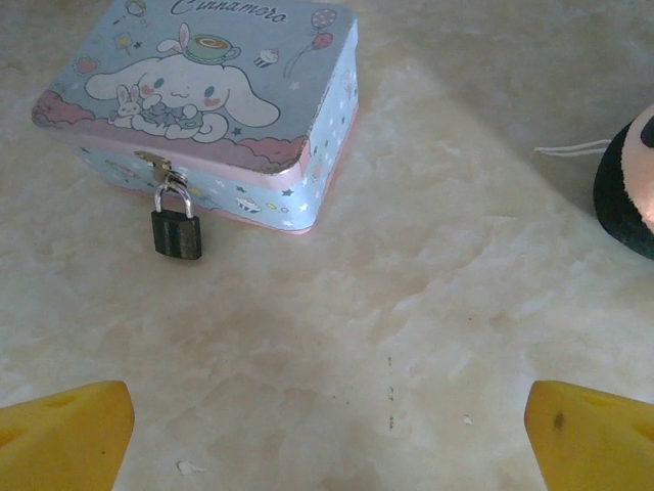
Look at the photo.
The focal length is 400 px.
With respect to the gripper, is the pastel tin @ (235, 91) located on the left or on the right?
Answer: left
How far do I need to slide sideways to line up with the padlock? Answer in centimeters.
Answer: left 9.5 cm
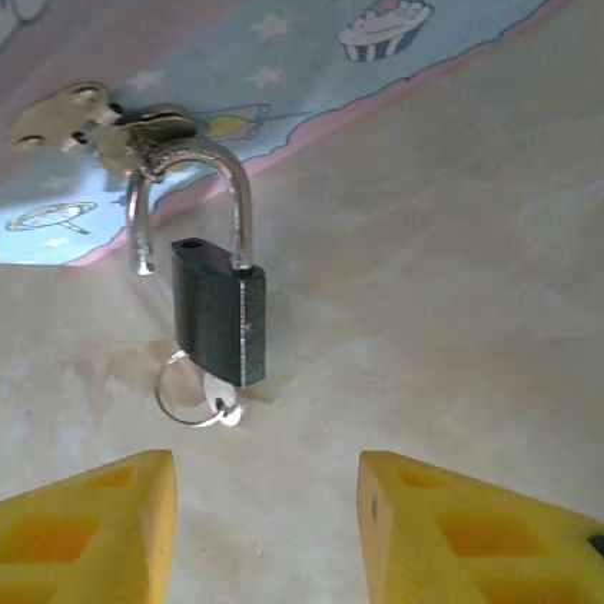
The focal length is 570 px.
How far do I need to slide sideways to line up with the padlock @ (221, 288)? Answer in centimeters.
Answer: left 1.0 cm
